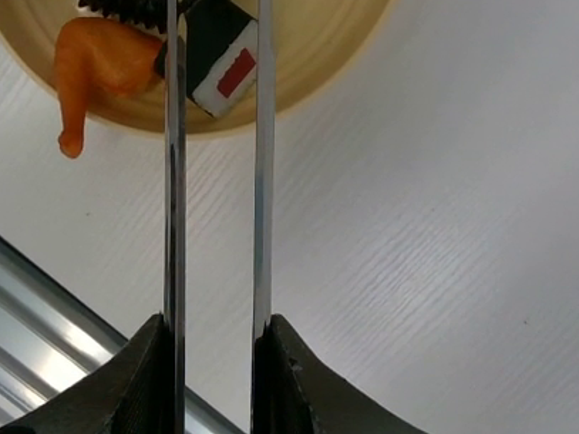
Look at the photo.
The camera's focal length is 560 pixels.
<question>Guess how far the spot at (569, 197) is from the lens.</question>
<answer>Estimated at 0.284 m.</answer>
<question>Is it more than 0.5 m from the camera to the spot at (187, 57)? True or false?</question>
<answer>false</answer>
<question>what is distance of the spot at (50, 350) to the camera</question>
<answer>Roughly 0.293 m.</answer>
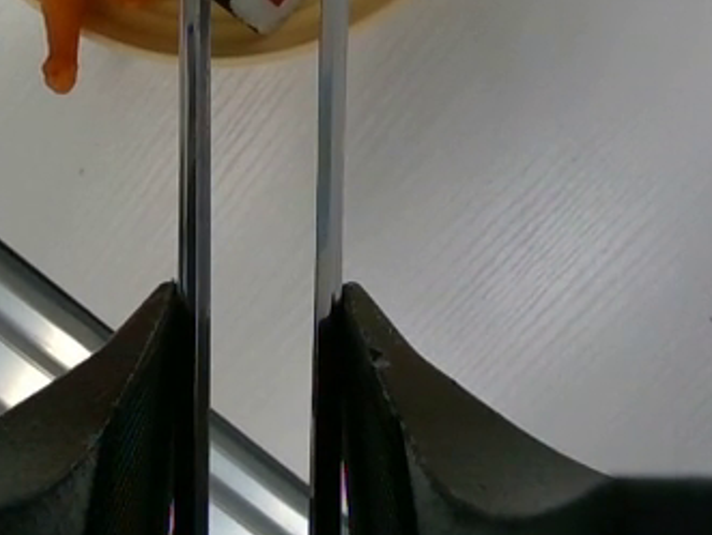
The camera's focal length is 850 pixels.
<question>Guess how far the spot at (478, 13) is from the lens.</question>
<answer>Estimated at 0.282 m.</answer>
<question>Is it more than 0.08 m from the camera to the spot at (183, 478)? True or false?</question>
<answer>true</answer>
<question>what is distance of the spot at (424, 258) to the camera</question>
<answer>Roughly 0.306 m.</answer>
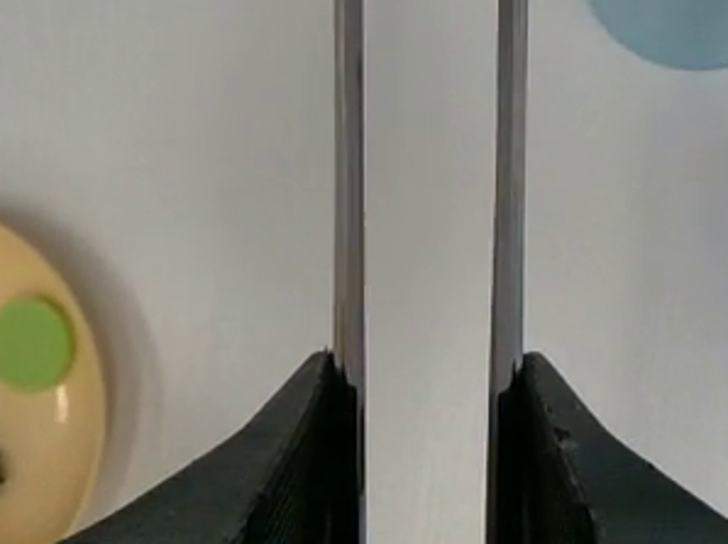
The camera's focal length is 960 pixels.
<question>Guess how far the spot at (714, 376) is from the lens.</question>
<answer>Estimated at 0.398 m.</answer>
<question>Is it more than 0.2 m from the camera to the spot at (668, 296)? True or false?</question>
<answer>true</answer>
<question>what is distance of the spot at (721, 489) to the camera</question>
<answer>Roughly 0.395 m.</answer>
